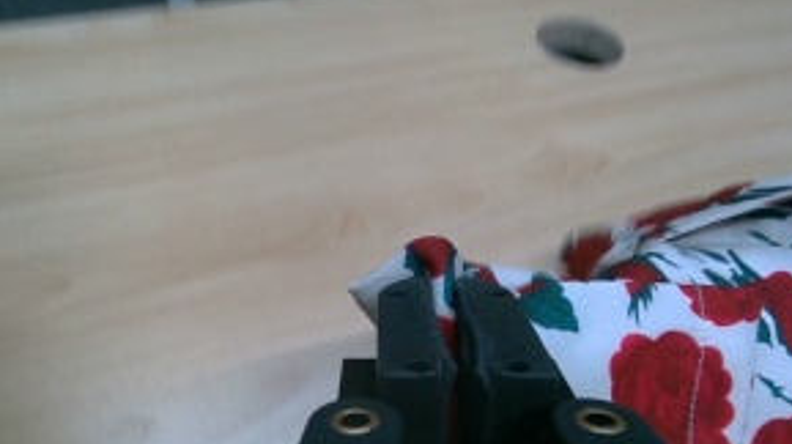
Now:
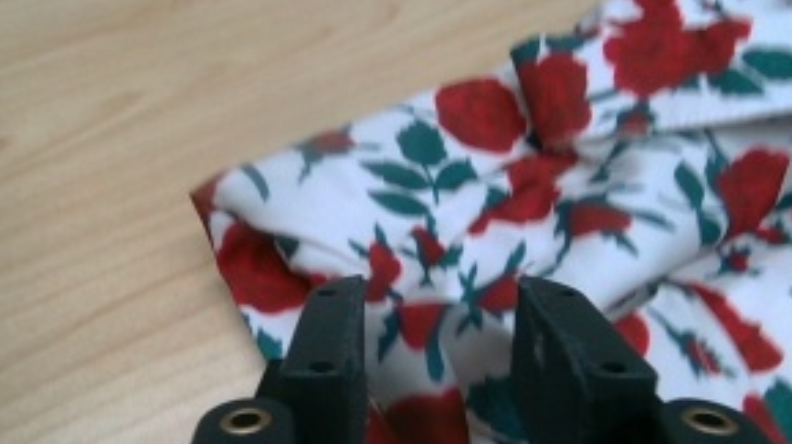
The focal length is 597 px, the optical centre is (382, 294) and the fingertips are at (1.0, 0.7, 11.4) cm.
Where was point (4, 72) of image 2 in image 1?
[145, 305]
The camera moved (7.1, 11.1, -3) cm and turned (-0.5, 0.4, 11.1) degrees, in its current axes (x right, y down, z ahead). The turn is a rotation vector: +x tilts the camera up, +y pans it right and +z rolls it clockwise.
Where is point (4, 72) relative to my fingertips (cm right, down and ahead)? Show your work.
Match in image 1: (145, 305)
Lens distortion: small
With the camera's turn undone = (145, 305) rotated by (0.5, -0.4, -11.1) degrees = (146, 346)
Disparity in y = 346 - 72 = 274 px
Pixels from centre = 346 - 294 = 52 px
Depth = (focal length * move down - pixels from centre * move ahead) / disparity = (597 * 11.1 - 52 * (-3)) / 274 = (6626.7 - (-156)) / 274 = 6782.7 / 274 = 24.8 cm
Right of the camera: about -15.9 cm
Down from the camera: about -9.3 cm
Offset = (right, down, depth) - fingertips = (-15.9, -9.3, 24.8) - (1.0, 0.7, 11.4) = (-16.9, -10.0, 13.4) cm
If I closed now, would that point be between the fingertips? no
